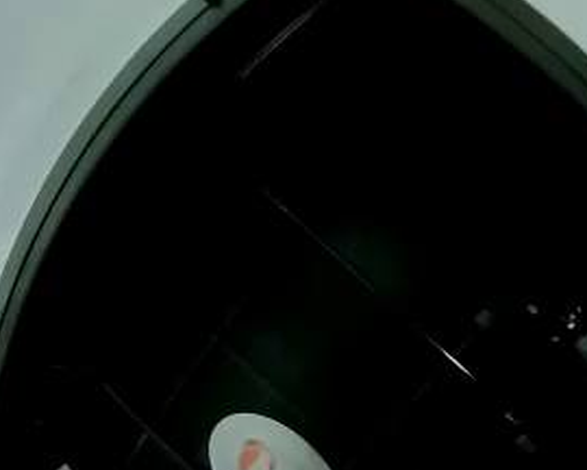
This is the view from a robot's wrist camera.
Query: Depth reading at the plate at (x=272, y=466)? Roughly is fine.
Result: Somewhere near 276 millimetres.
Query: Point (x=151, y=75) and point (x=292, y=464): how much farther off is the second one? Roughly is fine.
Result: Point (x=292, y=464) sits 105 millimetres further back.
Query: What's the distance to point (x=296, y=366) from the camera position? Roughly is fine.
Result: The camera is 444 millimetres from point (x=296, y=366).
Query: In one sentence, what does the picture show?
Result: It shows a dim, dark surface with faint straight lines inside a curved border, with a pale rounded object holding something pinkish partly visible at the bottom.
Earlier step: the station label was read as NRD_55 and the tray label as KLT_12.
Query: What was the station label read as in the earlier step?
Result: NRD_55
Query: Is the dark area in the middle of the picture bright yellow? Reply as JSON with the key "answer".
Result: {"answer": "no"}
Query: From the camera, how far is point (x=244, y=351)? Roughly is fine.
Result: About 469 millimetres.
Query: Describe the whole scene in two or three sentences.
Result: A very dark surface crossed by thin, pale lines fills most of the view, framed by a curved grey-green rim with a pale area beyond it. At the bottom edge is part of a white, rounded, plate-like object with something pinkish-orange on it. Small light specks and glints show on the right side.
